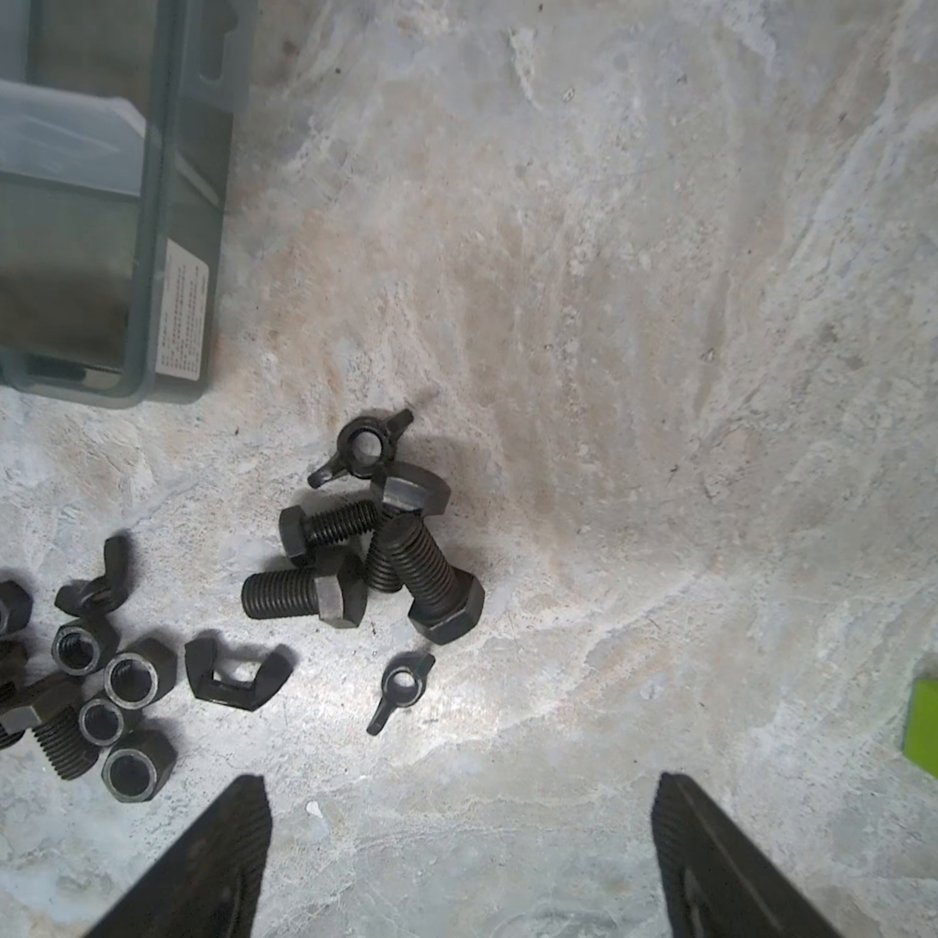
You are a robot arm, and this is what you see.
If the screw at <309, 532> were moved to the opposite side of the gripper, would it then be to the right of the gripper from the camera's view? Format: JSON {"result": "yes"}
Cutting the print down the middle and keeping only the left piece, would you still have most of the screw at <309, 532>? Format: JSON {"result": "yes"}
